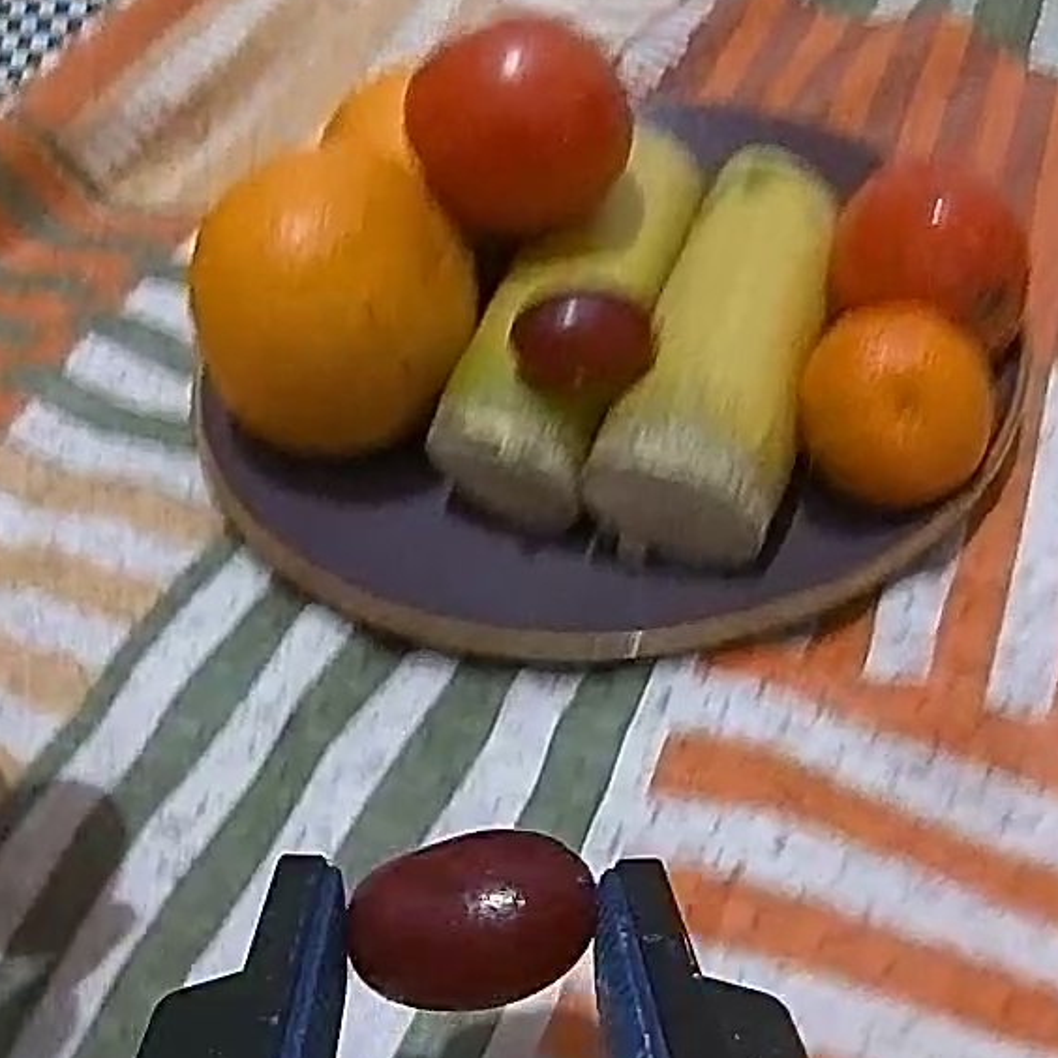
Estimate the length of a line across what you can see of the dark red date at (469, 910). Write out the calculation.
Physical span ≈ 1.8 cm
Opposite edges: (461, 837), (480, 1008)
Apparent span = √((480 − 461)² + (1008 − 837)²) = 172 px
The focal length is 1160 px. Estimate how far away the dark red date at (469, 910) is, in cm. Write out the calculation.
Distance from the camera = focal length × physical span / apparent span = 1160 × 1.8 / 172 = 12.1 cm
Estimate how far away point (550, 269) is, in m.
0.241
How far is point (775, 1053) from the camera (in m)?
0.087
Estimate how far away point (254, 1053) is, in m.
0.085
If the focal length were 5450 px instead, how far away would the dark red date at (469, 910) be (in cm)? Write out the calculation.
Distance from the camera = focal length × physical span / apparent span = 5450 × 1.8 / 172 = 57.0 cm
